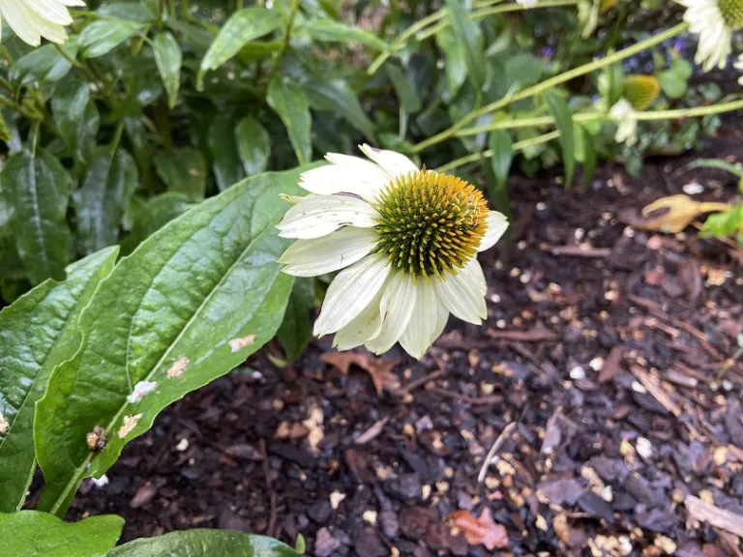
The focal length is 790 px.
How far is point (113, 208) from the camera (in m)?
0.377
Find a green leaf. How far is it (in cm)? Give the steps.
Pixel: (167, 328)
Edge pixels: (40, 508), (304, 168)
Span in the image = √((304 − 40)² + (508 − 168)²) = 430 px
Actual span ≈ 15.1 cm
Distance = focal length × actual span ÷ span in the image = 790 × 15.1 ÷ 430 = 27.7 cm
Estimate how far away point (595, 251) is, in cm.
54.1
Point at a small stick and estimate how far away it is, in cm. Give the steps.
Pixel: (495, 450)
Edge pixels: (477, 482), (513, 422)
Span in the image = √((513 − 477)² + (482 − 422)²) = 70 px
Actual span ≈ 3.6 cm
Distance = focal length × actual span ÷ span in the image = 790 × 3.6 ÷ 70 = 40.6 cm
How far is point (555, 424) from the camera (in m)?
0.412
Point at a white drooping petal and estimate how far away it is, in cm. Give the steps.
Pixel: (325, 216)
Edge pixels: (276, 225), (373, 209)
Span in the image = √((373 − 276)² + (225 − 209)²) = 98 px
Actual span ≈ 3.2 cm
Distance = focal length × actual span ÷ span in the image = 790 × 3.2 ÷ 98 = 25.8 cm
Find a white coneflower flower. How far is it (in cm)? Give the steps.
Pixel: (390, 249)
Edge pixels: (301, 184), (487, 311)
Span in the image = √((487 − 301)² + (311 − 184)²) = 225 px
Actual span ≈ 7.8 cm
Distance = focal length × actual span ÷ span in the image = 790 × 7.8 ÷ 225 = 27.4 cm
